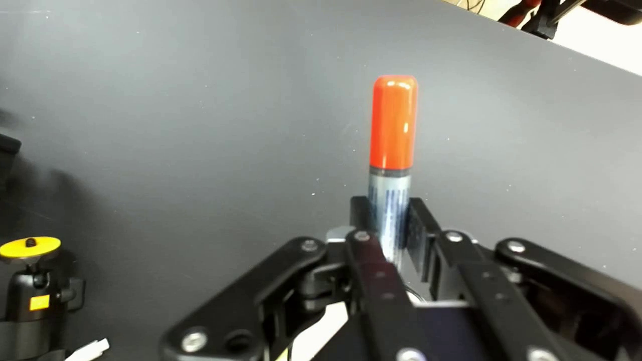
Operator: How far is the point at (x=169, y=237) located from the marker near (x=394, y=125)? [centimetres]
Robot: Roughly 22.4 cm in a straight line.
Operator: how far is it the point at (x=301, y=154) to the point at (x=469, y=277)
[centimetres]
Robot: It's about 23.1 cm.
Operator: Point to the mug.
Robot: I can't tell, because I don't see any mug.
